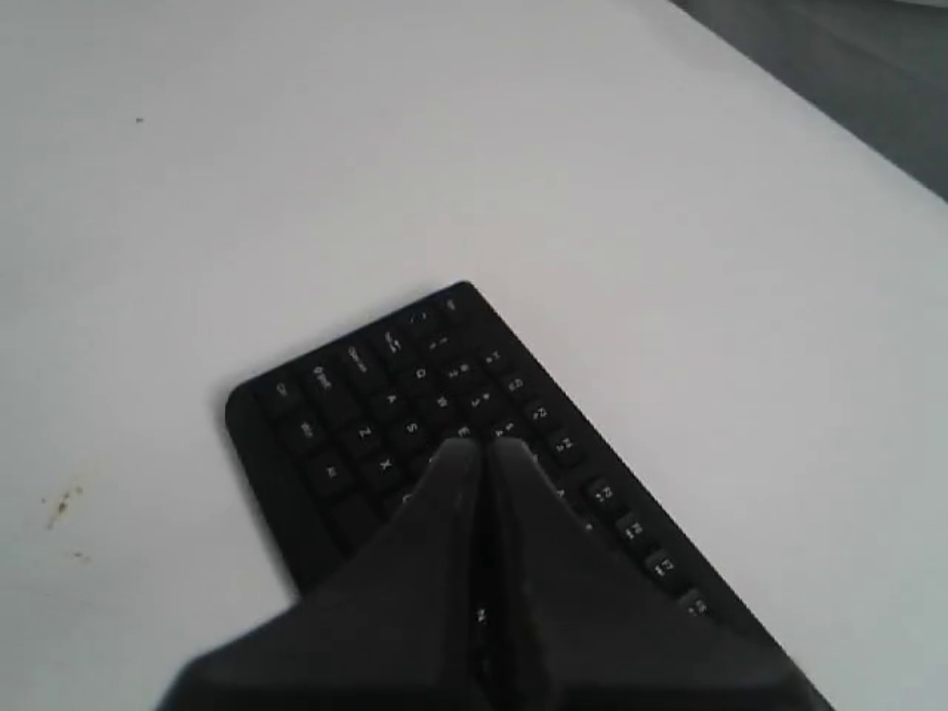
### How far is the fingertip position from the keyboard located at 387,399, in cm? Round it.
22

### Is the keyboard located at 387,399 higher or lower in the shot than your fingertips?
higher

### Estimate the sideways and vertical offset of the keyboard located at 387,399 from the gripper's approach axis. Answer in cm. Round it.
left 4, then down 8

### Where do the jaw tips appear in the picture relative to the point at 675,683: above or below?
above

